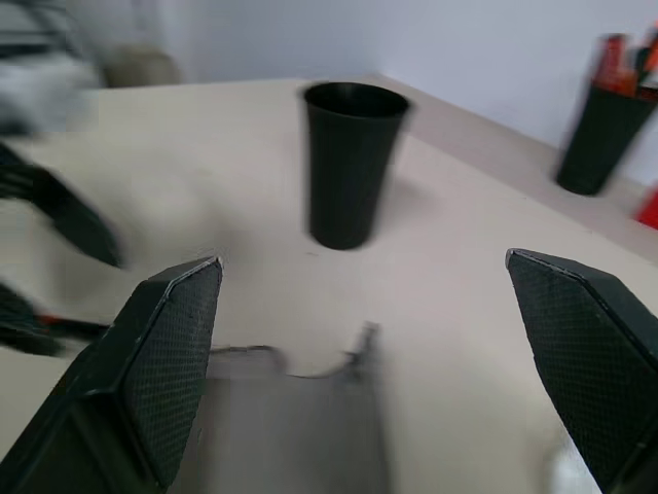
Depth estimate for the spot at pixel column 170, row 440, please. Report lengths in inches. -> 2.7 in
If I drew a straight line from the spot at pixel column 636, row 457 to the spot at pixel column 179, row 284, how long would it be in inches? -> 3.1 in
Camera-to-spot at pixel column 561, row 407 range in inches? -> 3.1 in
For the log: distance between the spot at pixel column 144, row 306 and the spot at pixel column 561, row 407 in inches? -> 3.1 in
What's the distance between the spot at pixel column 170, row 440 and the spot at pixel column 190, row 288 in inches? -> 1.1 in
